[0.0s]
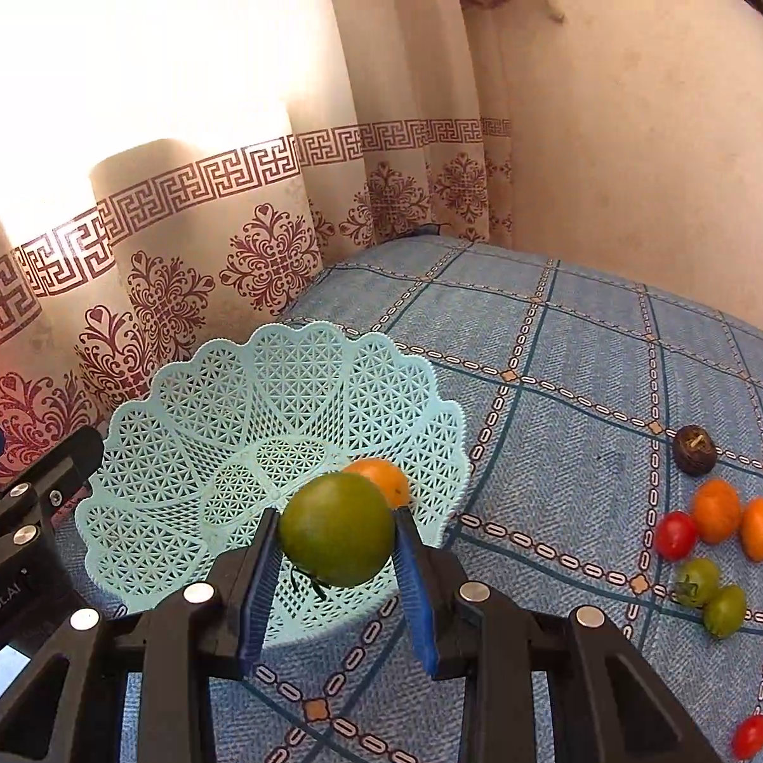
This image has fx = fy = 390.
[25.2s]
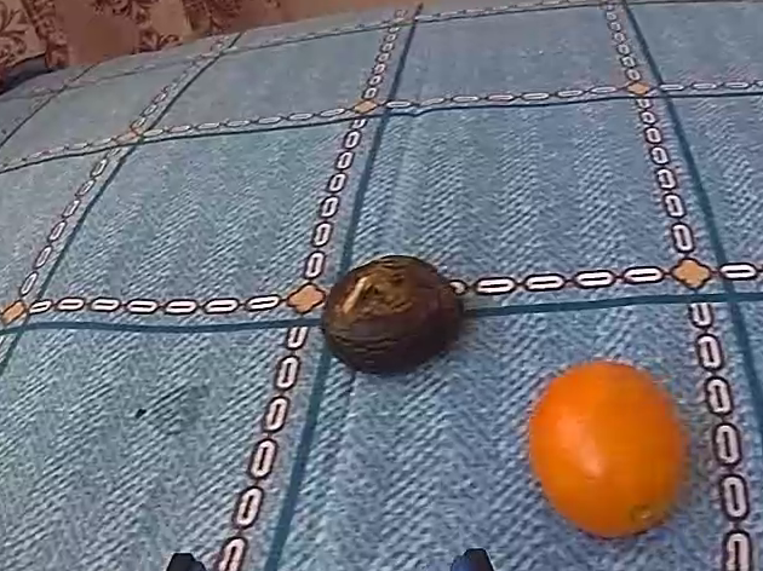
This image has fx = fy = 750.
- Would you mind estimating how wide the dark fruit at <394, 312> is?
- 1.6 inches
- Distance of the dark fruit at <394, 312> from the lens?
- 8.2 inches
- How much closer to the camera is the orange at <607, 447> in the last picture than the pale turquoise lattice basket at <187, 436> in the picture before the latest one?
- 4.3 inches
